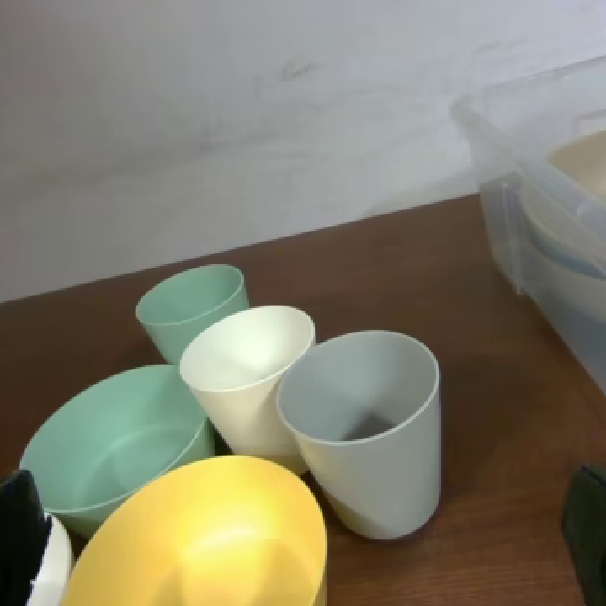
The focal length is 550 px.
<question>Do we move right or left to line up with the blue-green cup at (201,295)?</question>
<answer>left</answer>
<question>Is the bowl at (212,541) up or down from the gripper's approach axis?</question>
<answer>down</answer>
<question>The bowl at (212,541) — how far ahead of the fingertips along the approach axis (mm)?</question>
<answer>134</answer>
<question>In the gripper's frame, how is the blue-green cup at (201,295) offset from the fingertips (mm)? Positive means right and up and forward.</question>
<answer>[-82, -102, 300]</answer>
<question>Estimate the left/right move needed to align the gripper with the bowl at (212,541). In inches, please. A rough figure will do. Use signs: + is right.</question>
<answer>-2</answer>
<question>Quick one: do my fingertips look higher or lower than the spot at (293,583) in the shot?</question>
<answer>higher</answer>
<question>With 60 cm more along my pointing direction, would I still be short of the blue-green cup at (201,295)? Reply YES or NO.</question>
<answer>NO</answer>
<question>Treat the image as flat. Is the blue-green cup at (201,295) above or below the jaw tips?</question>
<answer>above</answer>
